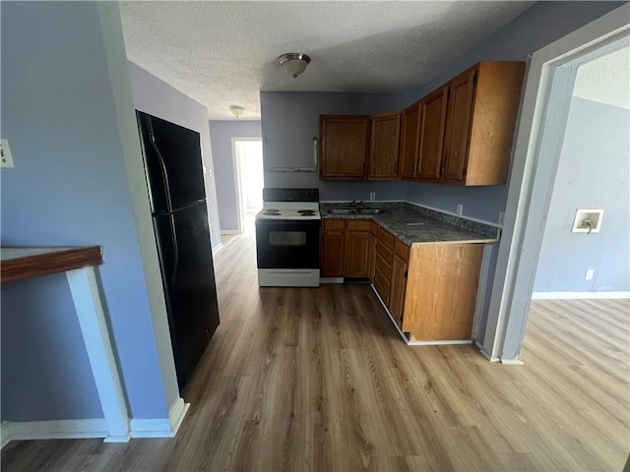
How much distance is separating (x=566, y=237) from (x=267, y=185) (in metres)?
3.60

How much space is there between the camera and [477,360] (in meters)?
1.92

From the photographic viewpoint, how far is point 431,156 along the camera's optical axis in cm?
225

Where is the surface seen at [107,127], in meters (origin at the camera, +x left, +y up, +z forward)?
(0.85, 0.45, 1.01)

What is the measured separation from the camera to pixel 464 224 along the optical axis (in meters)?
2.25

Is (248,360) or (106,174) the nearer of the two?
(106,174)

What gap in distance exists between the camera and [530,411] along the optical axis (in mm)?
1496

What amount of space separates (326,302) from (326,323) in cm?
40

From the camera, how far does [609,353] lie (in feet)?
6.48

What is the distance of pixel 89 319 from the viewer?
1.14 metres

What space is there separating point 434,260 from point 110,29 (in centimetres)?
223

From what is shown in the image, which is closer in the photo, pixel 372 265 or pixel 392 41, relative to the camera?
pixel 392 41

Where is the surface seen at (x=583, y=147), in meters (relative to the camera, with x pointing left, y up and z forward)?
(-2.70, 0.89, 2.48)

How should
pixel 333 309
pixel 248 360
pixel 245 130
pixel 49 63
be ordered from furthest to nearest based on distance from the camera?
pixel 245 130 → pixel 333 309 → pixel 248 360 → pixel 49 63

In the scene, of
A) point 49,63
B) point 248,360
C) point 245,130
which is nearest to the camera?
point 49,63

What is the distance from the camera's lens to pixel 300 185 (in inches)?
139

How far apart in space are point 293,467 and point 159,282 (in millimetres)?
1141

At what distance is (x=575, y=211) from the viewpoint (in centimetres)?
263

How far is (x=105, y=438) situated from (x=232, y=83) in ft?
10.9

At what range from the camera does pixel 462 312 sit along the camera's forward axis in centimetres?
204

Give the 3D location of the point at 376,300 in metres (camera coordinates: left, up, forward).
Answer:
(-0.71, -0.74, 2.83)

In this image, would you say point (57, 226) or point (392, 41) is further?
point (392, 41)

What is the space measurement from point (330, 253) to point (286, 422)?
1910 mm
